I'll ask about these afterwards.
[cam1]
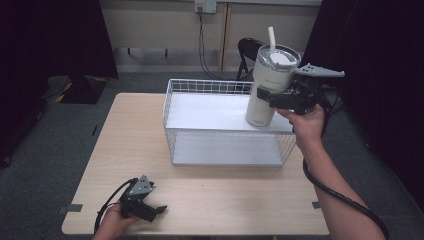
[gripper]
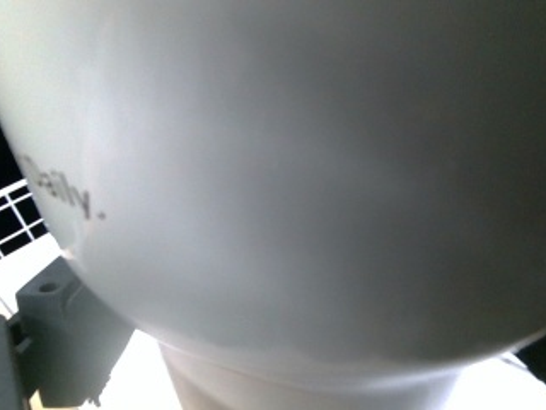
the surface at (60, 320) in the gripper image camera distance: 67 millimeters
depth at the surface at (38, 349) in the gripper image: 69 millimeters
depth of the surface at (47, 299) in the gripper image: 66 millimeters
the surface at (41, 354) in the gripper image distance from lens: 69 millimeters
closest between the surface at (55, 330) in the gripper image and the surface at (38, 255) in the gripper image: the surface at (55, 330) in the gripper image
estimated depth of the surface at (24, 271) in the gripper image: 278 millimeters
